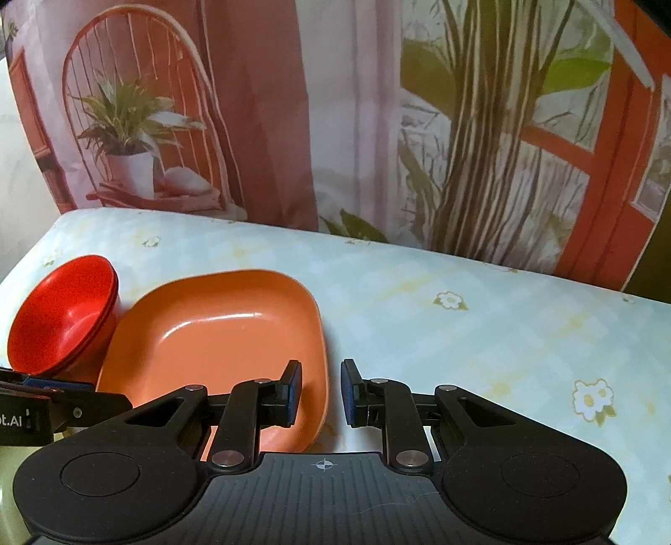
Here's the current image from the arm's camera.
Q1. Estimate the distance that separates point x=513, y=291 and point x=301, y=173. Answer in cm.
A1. It's about 26.1 cm.

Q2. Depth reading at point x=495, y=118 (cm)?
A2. About 21.2 cm.

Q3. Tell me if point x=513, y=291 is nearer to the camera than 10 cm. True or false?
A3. False.

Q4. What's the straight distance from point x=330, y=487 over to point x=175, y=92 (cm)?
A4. Close to 43.3 cm.

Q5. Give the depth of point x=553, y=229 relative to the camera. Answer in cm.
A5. Estimated at 24.8 cm.

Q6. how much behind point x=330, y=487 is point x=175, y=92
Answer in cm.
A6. That's about 25.7 cm.

